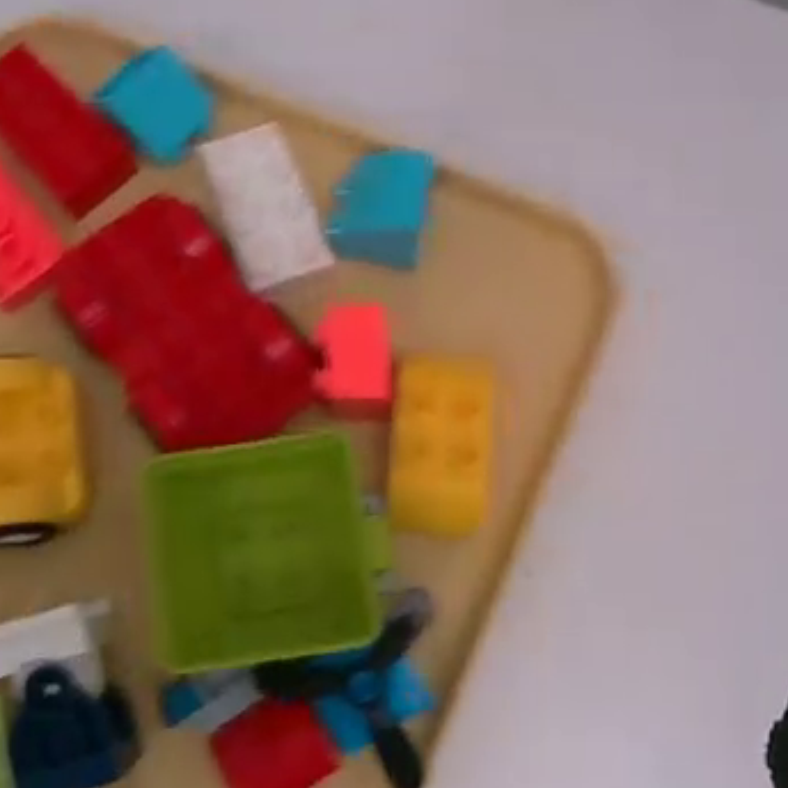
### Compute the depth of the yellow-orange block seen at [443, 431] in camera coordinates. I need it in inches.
approx. 11.9 in

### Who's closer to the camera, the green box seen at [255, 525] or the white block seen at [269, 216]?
the green box

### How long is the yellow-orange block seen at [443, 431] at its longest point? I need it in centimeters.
approx. 6.0 cm

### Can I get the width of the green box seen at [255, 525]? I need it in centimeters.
approx. 6.4 cm

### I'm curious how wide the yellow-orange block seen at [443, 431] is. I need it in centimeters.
approx. 3.3 cm

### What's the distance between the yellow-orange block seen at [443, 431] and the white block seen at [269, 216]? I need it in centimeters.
approx. 10.4 cm

